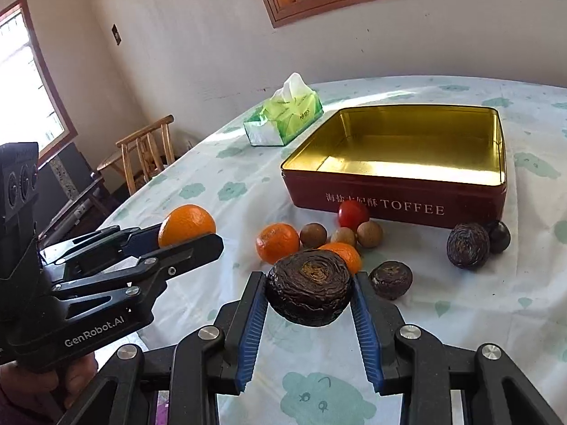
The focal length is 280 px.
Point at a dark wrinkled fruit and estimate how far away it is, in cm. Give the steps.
Pixel: (309, 289)
Opposite edges: (266, 288), (351, 288)
Apparent size = 351 - 266 = 85 px
Real size: about 3.5 cm
Distance = focal length * real size / apparent size = 280 * 3.5 / 85 = 11.5 cm
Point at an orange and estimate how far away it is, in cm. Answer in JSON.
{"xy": [187, 222], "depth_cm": 16.5}
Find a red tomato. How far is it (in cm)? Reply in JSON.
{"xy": [351, 212], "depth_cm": 25.9}
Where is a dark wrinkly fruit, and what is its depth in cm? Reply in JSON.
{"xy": [392, 277], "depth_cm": 19.1}
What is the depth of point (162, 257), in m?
0.14
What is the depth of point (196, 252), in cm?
15.6
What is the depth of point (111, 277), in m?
0.11
